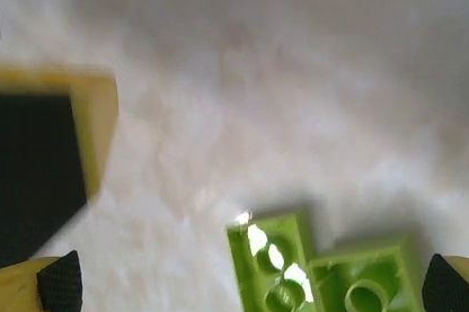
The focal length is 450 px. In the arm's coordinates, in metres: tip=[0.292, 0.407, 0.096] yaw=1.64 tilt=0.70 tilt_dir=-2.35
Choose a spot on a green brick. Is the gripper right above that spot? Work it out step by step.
Green brick: pixel (366, 290)
Going straight down, the gripper lands at: (358, 215)
Gap right in the image: about 0.008 m
Gap up in the image: about -0.021 m
Image right, in the arm's axes = (cos(yaw), sin(yaw)) = (cos(1.64), sin(1.64)) = (-0.069, 0.998)
Image up, in the arm's axes = (-sin(yaw), cos(yaw)) = (-0.998, -0.069)
Move = gap right * image right + gap up * image up = 0.008 * (-0.069, 0.998) + (-0.021) * (-0.998, -0.069) = (0.020, 0.009) m
New position = tip + move = (0.292, 0.407) + (0.020, 0.009) = (0.312, 0.416) m
Distance to move = sqrt(0.020^2 + 0.009^2) = 0.022 m
Lined up (within 0.02 m)? 0.022 >= 0.02, so no
